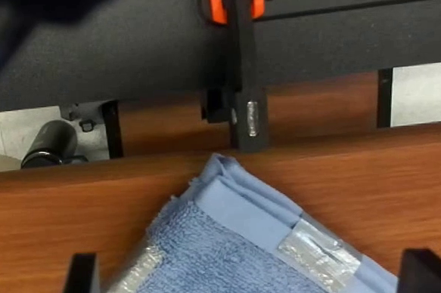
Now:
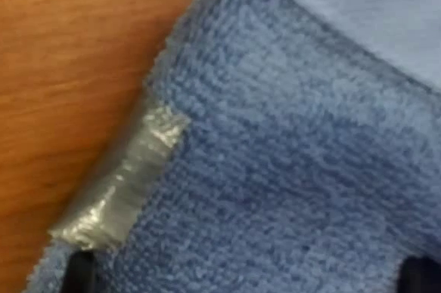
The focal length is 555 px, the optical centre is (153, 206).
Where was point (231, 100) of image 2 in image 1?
[182, 247]
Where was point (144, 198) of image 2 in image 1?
[141, 282]
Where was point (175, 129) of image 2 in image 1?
[159, 256]
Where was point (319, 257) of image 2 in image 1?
out of view
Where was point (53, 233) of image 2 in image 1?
[101, 291]
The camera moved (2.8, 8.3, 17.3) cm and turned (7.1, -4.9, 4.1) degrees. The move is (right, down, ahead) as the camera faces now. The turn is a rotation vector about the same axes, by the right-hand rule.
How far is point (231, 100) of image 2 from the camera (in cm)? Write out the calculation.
In image 1: (182, 247)
Lens distortion: small
With the camera's turn undone = (182, 247) rotated by (-7.1, 4.9, -4.1) degrees = (236, 314)
Shift in y = 314 - 100 = 214 px
Pixels from centre = 314 - 206 = 108 px
Depth = (focal length · move down - pixels from centre · move ahead) / shift = (555 · 8.3 - 108 · 17.3) / 214 = (4606.5 - 1868.4) / 214 = 2738.1 / 214 = 12.8 cm
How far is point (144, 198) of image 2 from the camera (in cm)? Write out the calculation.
In image 1: (141, 282)
Lens distortion: small
With the camera's turn undone = (141, 282) rotated by (-7.1, 4.9, -4.1) degrees = (197, 353)
Shift in y = 353 - 198 = 155 px
Pixels from centre = 353 - 206 = 147 px
Depth = (focal length · move down - pixels from centre · move ahead) / shift = (555 · 8.3 - 147 · 17.3) / 155 = (4606.5 - 2543.1) / 155 = 2063.4 / 155 = 13.3 cm
